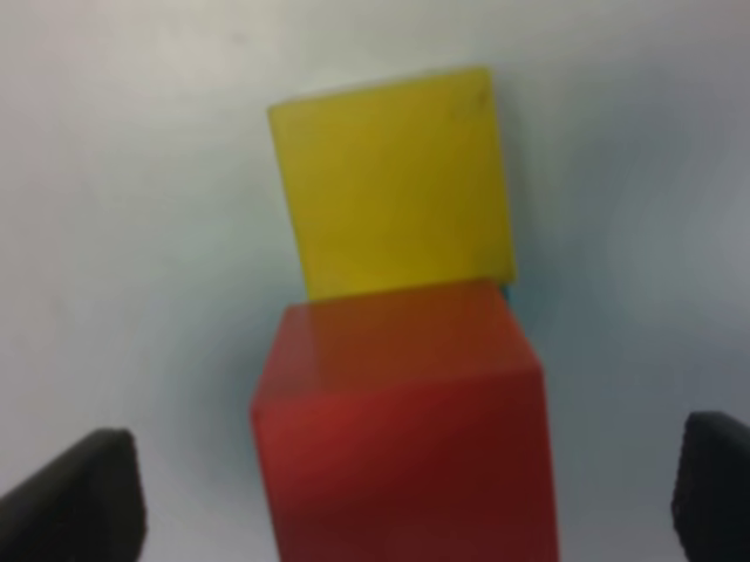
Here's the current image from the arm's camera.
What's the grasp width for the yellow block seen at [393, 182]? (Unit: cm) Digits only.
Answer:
4.1
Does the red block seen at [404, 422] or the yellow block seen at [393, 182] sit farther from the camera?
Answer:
yellow block
